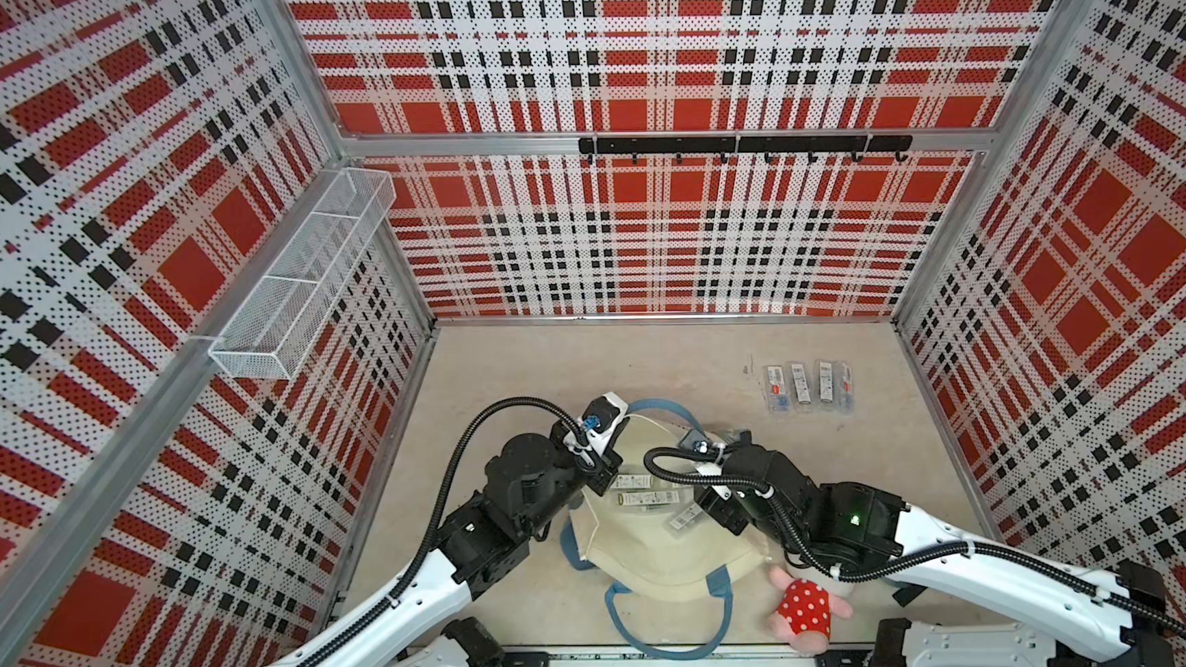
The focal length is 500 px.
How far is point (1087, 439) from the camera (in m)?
0.76
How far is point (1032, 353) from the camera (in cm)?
86.2
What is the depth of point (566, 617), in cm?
81.3
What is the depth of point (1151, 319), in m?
0.66
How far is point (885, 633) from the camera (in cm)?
67.7
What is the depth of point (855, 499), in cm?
50.0
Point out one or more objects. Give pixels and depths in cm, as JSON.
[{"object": "white wire mesh basket", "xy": [270, 336], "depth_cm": 69.4}, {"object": "pink plush toy red dress", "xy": [806, 614], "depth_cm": 75.2}]
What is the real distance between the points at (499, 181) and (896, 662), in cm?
102.4
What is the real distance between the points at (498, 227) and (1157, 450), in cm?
114.7
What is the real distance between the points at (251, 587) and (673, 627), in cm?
62.3
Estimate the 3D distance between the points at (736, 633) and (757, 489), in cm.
40.4
